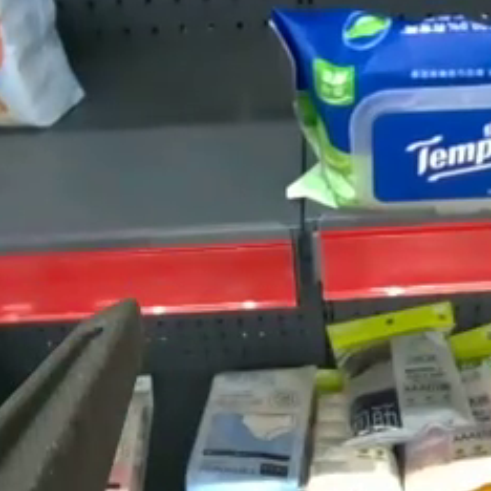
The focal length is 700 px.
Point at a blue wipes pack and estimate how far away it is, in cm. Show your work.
Location: (471, 99)
Edges: (478, 21), (482, 208)
Apparent size = sqrt((482 - 478)**2 + (208 - 21)**2) = 187 px
Real size ~ 9.6 cm
Distance from the camera = focal length * real size / apparent size = 700 * 9.6 / 187 = 35.9 cm
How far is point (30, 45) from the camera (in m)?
0.480
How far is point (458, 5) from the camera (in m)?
0.604
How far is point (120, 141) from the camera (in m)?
0.491
